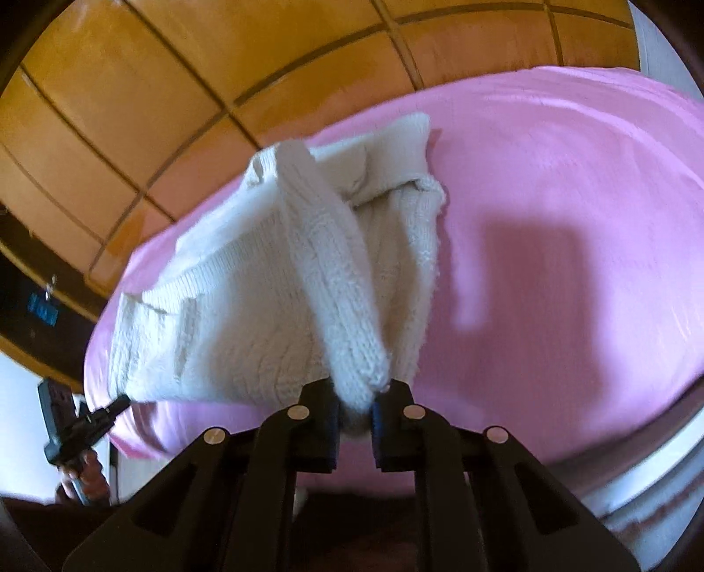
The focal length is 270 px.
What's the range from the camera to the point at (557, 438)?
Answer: 9.1 cm
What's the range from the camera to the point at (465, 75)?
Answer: 39.0 cm
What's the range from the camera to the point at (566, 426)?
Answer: 9.1 cm
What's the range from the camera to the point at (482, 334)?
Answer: 13.7 cm
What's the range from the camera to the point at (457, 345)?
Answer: 14.2 cm
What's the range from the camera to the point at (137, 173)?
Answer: 52.0 cm
